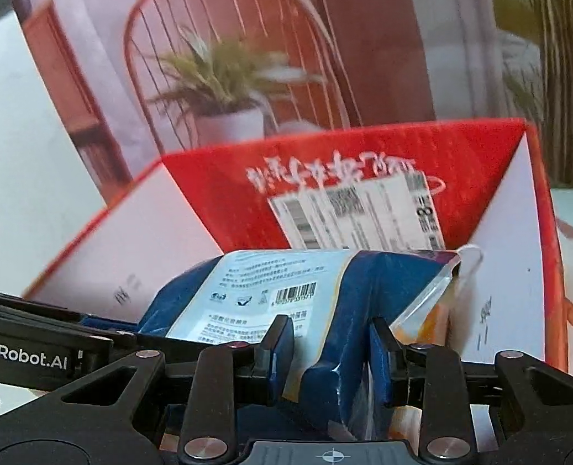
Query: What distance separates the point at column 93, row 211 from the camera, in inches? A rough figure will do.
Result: Approx. 46in.
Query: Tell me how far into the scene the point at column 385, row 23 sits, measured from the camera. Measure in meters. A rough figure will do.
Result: Approx. 0.44m.
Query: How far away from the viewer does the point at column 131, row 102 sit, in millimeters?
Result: Approx. 731mm.
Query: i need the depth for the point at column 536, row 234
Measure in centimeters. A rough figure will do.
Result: Approx. 15cm.
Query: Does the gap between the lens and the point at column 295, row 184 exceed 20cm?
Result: Yes.
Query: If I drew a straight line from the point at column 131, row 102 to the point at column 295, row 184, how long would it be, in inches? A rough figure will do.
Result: Approx. 22in.
